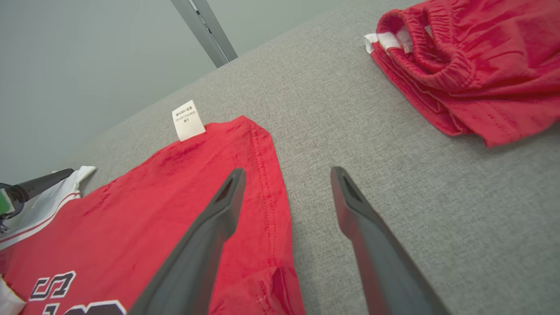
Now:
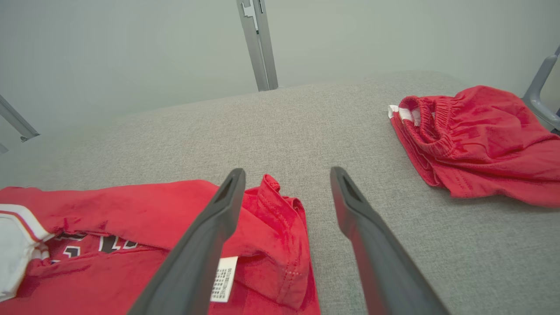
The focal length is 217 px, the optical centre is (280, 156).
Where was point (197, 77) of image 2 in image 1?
[147, 77]
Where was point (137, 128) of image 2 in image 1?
[82, 163]
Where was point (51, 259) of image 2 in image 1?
out of view
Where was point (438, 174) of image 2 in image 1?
[458, 116]
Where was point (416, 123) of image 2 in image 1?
[407, 49]
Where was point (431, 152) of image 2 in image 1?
[441, 86]
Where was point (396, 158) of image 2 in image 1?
[390, 107]
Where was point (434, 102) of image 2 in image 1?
[424, 10]
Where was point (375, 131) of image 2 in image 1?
[353, 77]
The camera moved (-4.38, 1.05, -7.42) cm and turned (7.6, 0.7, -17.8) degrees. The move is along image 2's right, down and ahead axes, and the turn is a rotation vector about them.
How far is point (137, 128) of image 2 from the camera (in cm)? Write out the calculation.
Match in image 1: (82, 163)
Lens distortion: too large to triangulate
Estimated depth ~ 40.8 cm
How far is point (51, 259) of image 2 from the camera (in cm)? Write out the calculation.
Match in image 1: out of view, so can't triangulate
Estimated depth ~ 21.4 cm
